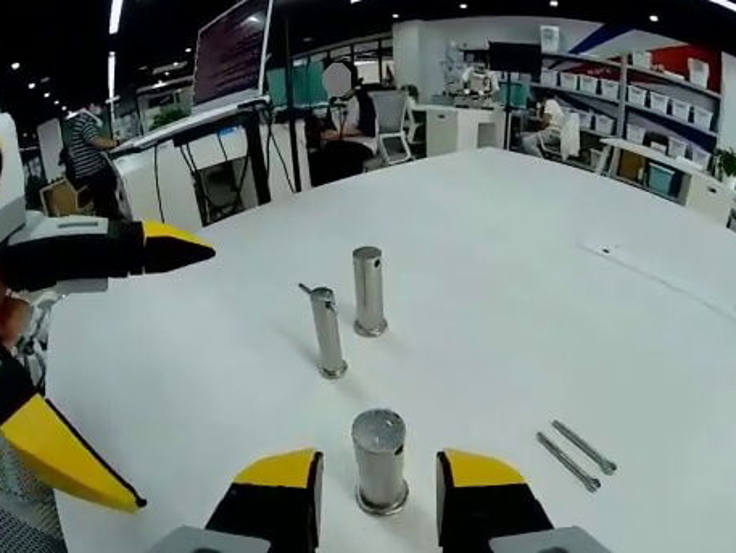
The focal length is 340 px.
### how far away is the spot at (636, 308) from the camera in this shot
Give it in centimetres. Number only.
26.2

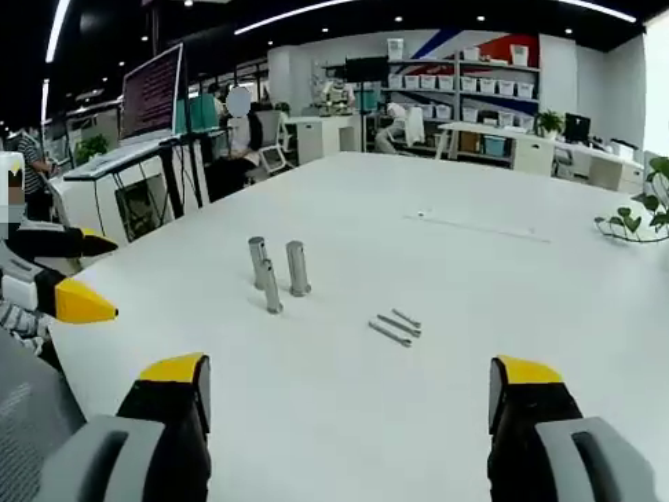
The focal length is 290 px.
### how far away is the spot at (102, 98) from the camera in this shot
Give it in centimetres. Number only.
386.2

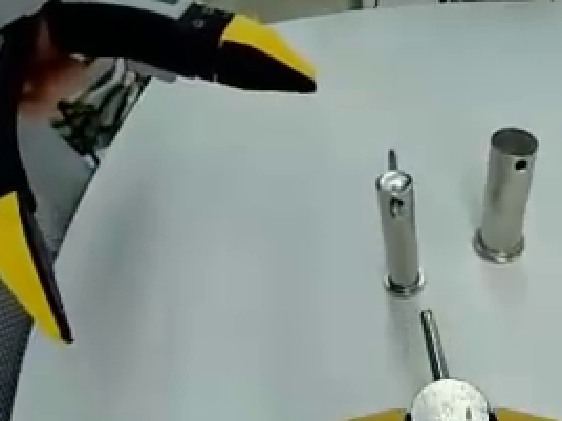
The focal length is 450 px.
### how far away is the spot at (252, 212) from the camera in this shot
Give it in centimetres. Number only.
25.9

